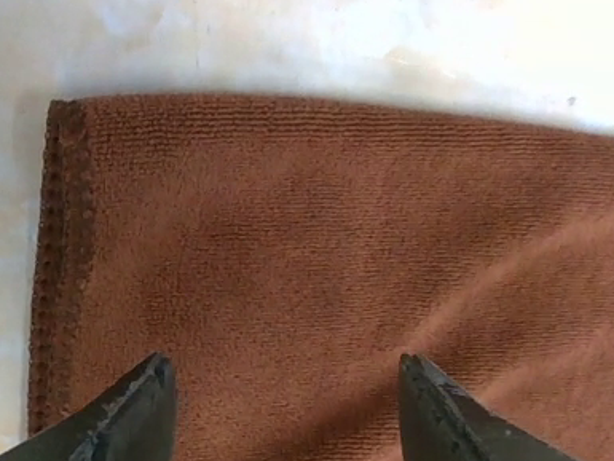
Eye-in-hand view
measured depth of the spot at pixel (85, 284) (metres) ... 0.172
the spot at pixel (428, 278) depth (from camera) (metres) ... 0.204
distance camera to the spot at pixel (343, 340) (metres) ... 0.199
measured depth of the spot at pixel (80, 377) (metres) ... 0.175
